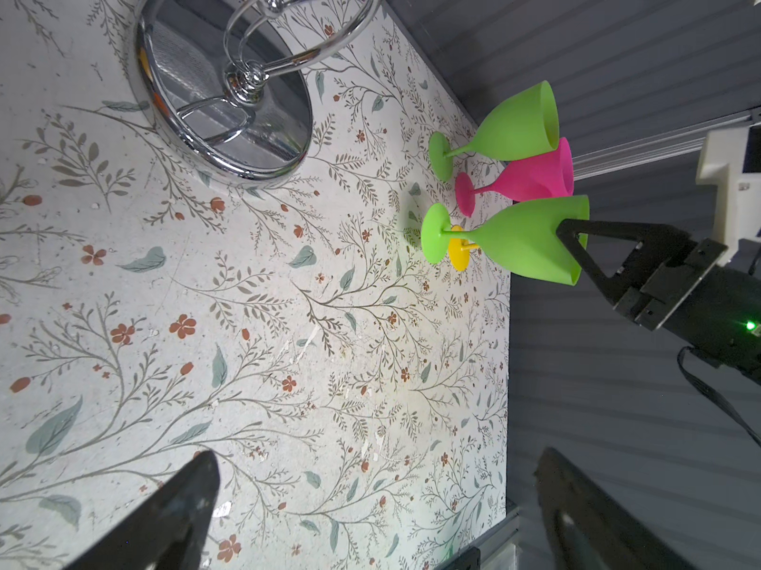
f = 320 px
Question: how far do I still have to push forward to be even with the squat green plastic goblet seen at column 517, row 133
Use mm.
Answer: Roughly 392 mm ahead of the tips.

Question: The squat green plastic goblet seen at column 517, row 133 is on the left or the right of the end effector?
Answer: Right!

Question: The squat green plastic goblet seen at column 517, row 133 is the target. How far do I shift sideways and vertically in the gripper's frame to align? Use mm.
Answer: The gripper should go 189 mm to the right and 67 mm up.

